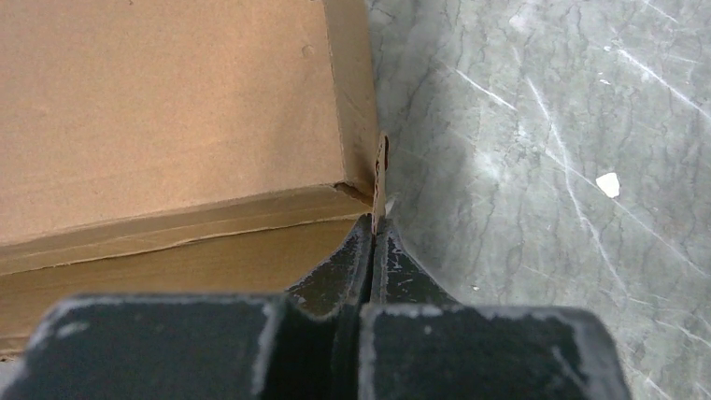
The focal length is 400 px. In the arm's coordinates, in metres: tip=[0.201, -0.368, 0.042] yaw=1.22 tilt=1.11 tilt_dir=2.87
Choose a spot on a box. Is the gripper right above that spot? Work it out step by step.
Box: at (169, 92)
Spot straight below the gripper: (390, 232)
Offset right in the picture ≈ -0.064 m
Offset up in the picture ≈ 0.041 m
Picture right, in the arm's axes = (cos(yaw), sin(yaw)) = (cos(1.22), sin(1.22)) = (0.344, 0.939)
Picture up, in the arm's axes = (-sin(yaw), cos(yaw)) = (-0.939, 0.344)
Move = offset right × picture right + offset up × picture up = -0.064 × (0.344, 0.939) + 0.041 × (-0.939, 0.344) = (-0.061, -0.046) m
Target = tip + move = (0.201, -0.368) + (-0.061, -0.046) = (0.140, -0.414) m
Distance to move = √((-0.061)² + (-0.046)²) = 0.076 m
Lined up (within 0.02 m)? 0.076 ≥ 0.02, so no
